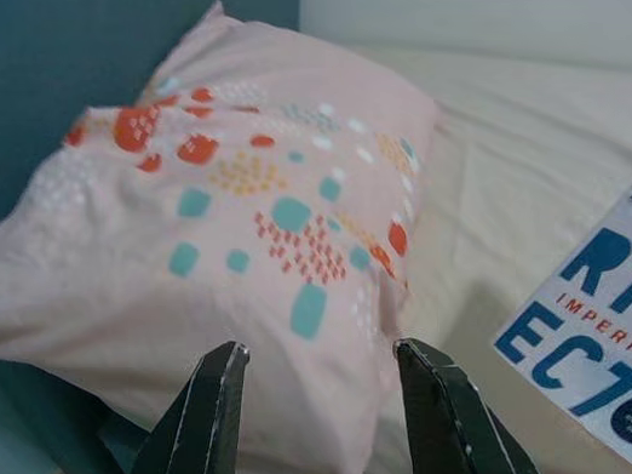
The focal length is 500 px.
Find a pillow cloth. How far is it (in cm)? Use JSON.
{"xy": [239, 206], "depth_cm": 35.2}
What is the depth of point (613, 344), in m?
0.27
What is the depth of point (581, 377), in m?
0.28
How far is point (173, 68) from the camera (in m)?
0.58
